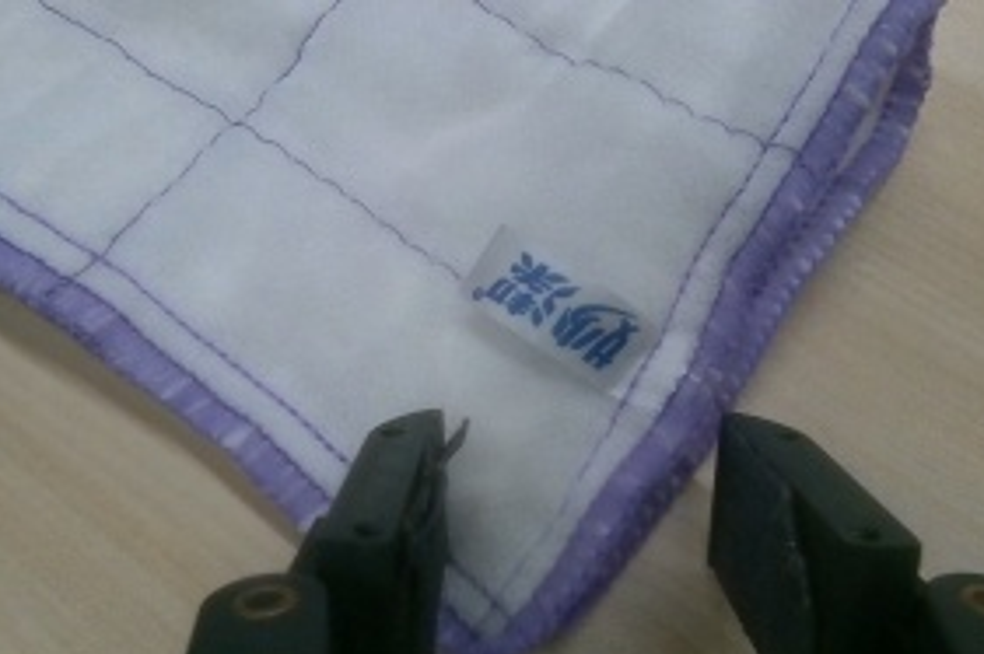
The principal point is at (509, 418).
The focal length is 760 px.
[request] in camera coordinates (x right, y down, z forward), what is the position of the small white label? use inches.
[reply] 0.2, -0.8, 4.8
